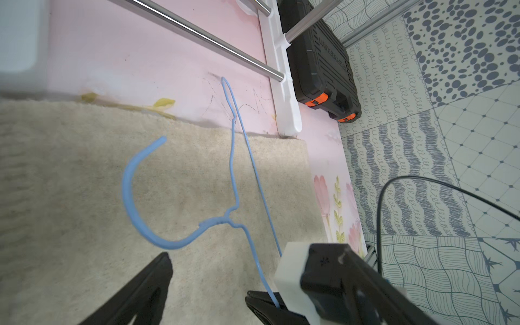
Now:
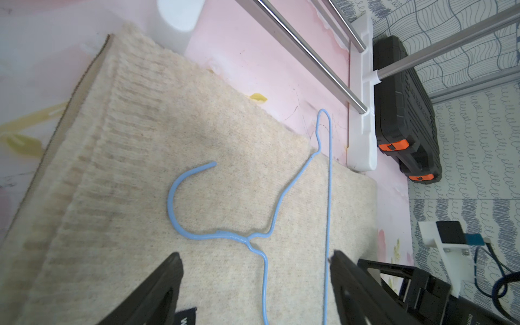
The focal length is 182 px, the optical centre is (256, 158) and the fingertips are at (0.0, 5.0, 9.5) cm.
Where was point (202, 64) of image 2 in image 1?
[76, 91]
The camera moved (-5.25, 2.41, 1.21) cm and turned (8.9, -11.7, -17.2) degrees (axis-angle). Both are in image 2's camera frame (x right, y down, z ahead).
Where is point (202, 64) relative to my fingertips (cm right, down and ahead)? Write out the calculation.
In image 1: (76, 91)
Lens distortion: small
With the camera's turn undone = (76, 91) rotated by (-8.9, 11.7, 17.2) degrees = (162, 93)
Disparity in x = 162 - 202 = -40 px
Pixels from centre = 162 - 256 = -94 px
Depth = (focal length * move right - pixels from centre * move ahead) / disparity = (182 * (-5.25) - (-94) * 1.21) / (-40) = (-955.5 - (-113.74)) / (-40) = -841.76 / (-40) = 21.0 cm
Right of the camera ~ -6.3 cm
Down from the camera ~ -10.2 cm
Offset = (right, down, depth) - fingertips = (-6.3, -10.2, 21.0) - (0.0, 5.0, 9.5) = (-6.3, -15.2, 11.5) cm
Between the fingers? no
